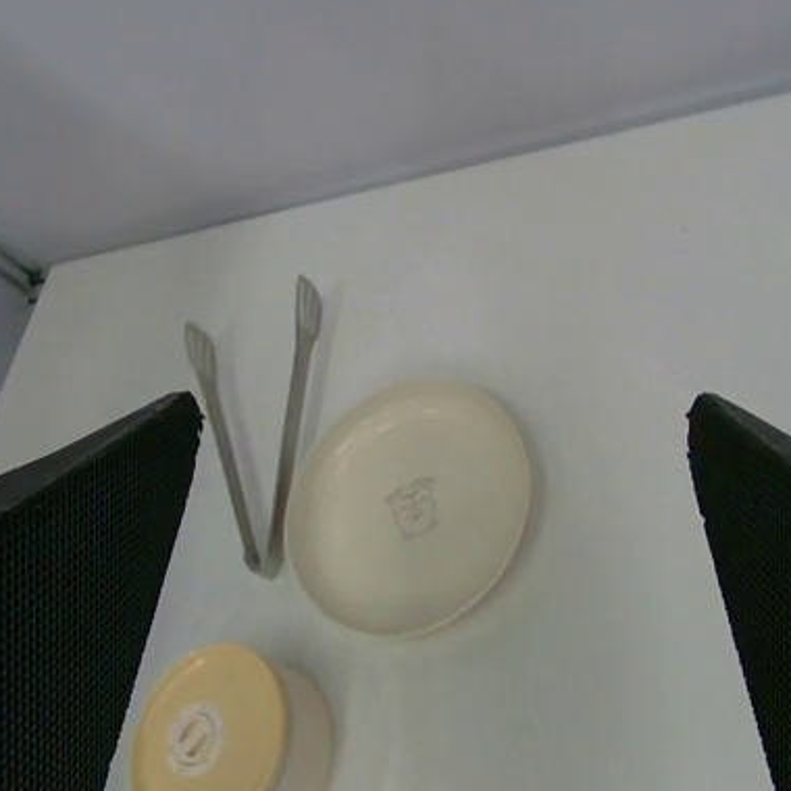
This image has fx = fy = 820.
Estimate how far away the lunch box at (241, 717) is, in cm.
54.1
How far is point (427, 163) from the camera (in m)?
0.83
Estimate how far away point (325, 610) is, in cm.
58.1
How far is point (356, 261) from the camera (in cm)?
79.9
